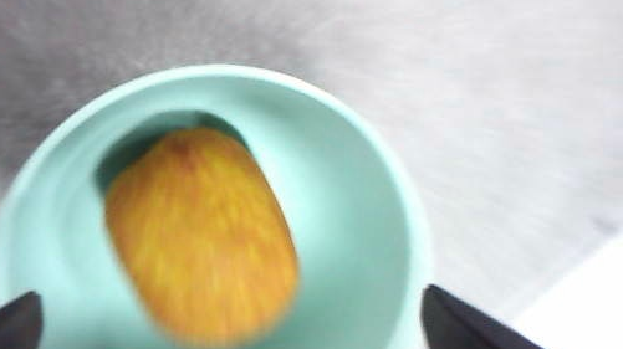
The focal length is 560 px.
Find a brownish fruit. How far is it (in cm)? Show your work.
Position in the image: (195, 224)
Opposite edges: (154, 147), (256, 336)
Size in pixels = √((256 − 154)² + (336 − 147)²) = 215 px
Real size ≈ 6.7 cm
Distance from the camera = focal length × real size ÷ size in pixels = 560 × 6.7 ÷ 215 = 17.5 cm
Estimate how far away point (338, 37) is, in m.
0.209
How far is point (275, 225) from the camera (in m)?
0.178
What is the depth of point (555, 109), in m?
0.226
